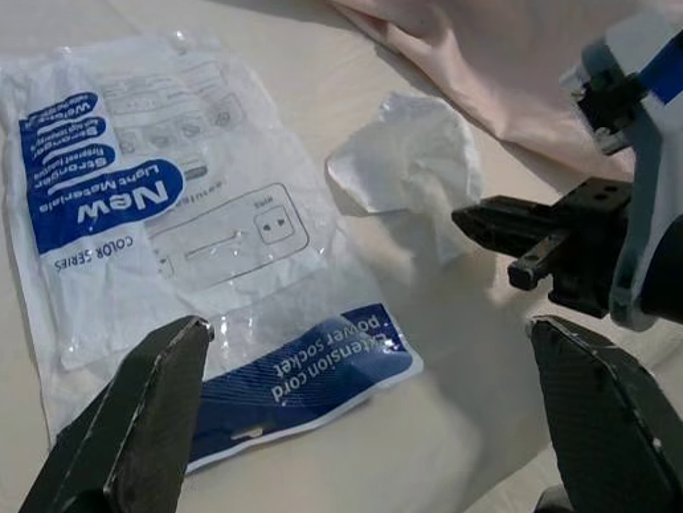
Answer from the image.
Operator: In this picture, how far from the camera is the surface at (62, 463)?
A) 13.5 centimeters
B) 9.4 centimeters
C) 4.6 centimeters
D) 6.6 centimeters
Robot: D) 6.6 centimeters
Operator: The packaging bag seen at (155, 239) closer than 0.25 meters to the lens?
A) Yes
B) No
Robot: B) No
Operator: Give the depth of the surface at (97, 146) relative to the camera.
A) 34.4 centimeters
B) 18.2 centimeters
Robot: A) 34.4 centimeters
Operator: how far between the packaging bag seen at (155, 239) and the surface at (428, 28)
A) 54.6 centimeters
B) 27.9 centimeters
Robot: B) 27.9 centimeters
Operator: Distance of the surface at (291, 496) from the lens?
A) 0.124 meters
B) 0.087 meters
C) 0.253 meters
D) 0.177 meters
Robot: C) 0.253 meters
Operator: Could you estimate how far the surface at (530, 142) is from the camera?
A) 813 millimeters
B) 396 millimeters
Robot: B) 396 millimeters
